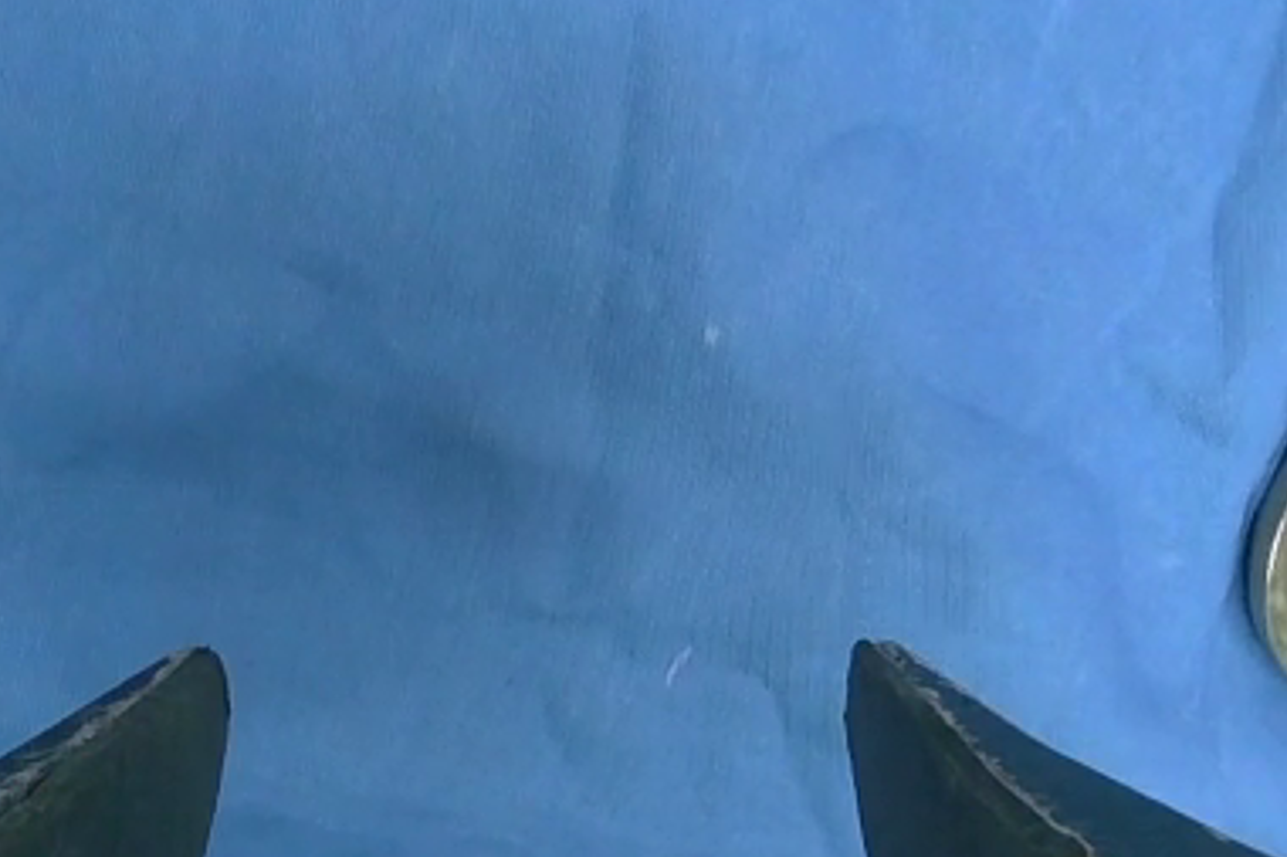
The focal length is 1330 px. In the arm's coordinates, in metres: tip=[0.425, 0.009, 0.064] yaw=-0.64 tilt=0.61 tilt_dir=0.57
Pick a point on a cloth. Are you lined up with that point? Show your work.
Cloth: pixel (526, 181)
Going straight down, the gripper lands at: (477, 536)
Gap right in the picture ≈ 0.008 m
Gap up in the picture ≈ 0.050 m
Picture right, in the arm's axes = (cos(yaw), sin(yaw)) = (cos(-0.64), sin(-0.64)) = (0.802, -0.597)
Picture up, in the arm's axes = (-sin(yaw), cos(yaw)) = (0.597, 0.802)
Move = gap right · picture right + gap up · picture up = 0.008 · (0.802, -0.597) + 0.050 · (0.597, 0.802) = (0.036, 0.035) m
Goal = tip + move = (0.425, 0.009) + (0.036, 0.035) = (0.461, 0.044) m
Length of the move = √(0.036² + 0.035²) = 0.050 m
Lined up (within 0.02 m)? 0.050 ≥ 0.02, so no
